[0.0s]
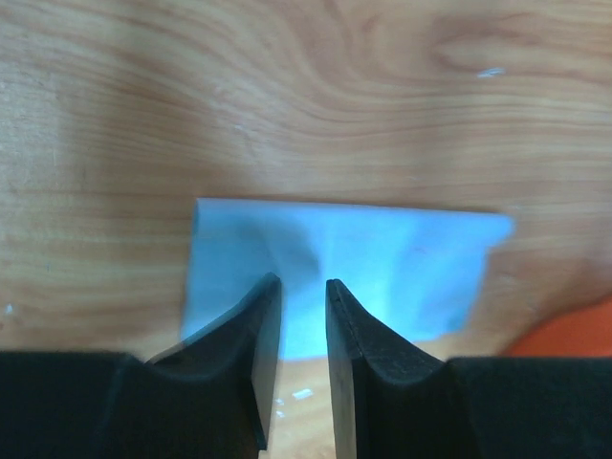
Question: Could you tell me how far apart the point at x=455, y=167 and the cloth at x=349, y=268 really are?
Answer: Close to 0.058 meters.

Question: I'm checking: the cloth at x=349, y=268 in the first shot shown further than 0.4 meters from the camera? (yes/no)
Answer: No

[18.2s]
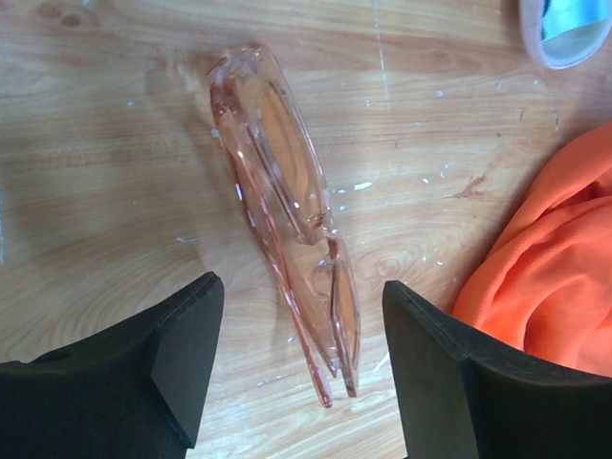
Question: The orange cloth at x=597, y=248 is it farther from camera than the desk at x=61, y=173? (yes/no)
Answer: Yes

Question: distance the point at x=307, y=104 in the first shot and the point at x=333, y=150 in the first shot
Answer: Estimated: 0.018 meters.

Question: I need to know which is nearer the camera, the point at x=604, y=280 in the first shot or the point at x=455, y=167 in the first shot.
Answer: The point at x=455, y=167 in the first shot sits closer.

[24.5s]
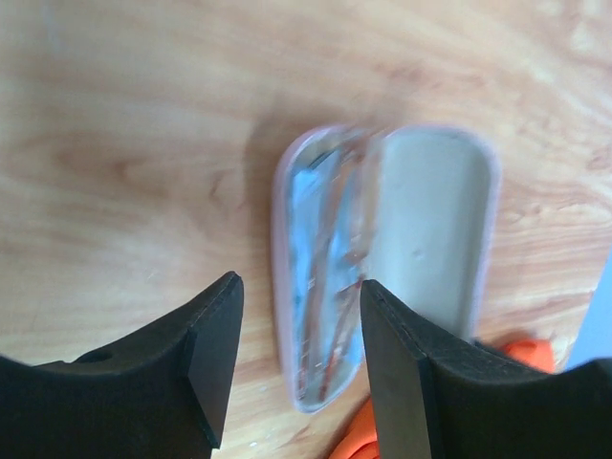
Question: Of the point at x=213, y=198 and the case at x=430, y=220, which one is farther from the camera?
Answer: I'd go with the case at x=430, y=220.

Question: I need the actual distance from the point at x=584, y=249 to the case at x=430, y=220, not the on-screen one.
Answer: About 0.393 meters apart.

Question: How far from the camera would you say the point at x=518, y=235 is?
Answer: The camera is 0.378 meters from the point at x=518, y=235.

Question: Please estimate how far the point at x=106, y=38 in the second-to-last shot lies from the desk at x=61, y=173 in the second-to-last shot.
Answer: The distance is about 0.042 meters.

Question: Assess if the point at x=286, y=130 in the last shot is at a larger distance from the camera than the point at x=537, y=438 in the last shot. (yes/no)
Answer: Yes

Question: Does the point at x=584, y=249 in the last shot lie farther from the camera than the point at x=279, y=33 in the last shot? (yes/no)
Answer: Yes

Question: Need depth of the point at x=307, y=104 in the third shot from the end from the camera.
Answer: The camera is 0.130 meters from the point at x=307, y=104 in the third shot from the end.

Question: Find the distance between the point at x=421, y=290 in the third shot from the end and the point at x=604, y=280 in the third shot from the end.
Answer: 0.146 meters

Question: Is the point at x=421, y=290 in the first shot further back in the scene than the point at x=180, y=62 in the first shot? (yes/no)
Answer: Yes

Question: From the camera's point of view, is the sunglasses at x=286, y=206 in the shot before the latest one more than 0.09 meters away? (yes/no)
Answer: Yes

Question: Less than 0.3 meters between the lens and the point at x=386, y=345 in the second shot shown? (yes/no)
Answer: Yes

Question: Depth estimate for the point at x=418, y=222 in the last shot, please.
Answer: The camera is 0.218 meters from the point at x=418, y=222 in the last shot.

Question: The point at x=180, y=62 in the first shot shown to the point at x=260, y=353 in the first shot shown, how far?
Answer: Approximately 0.078 meters.

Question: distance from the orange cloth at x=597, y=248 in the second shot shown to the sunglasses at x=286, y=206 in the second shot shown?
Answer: About 0.199 meters, straight-line.

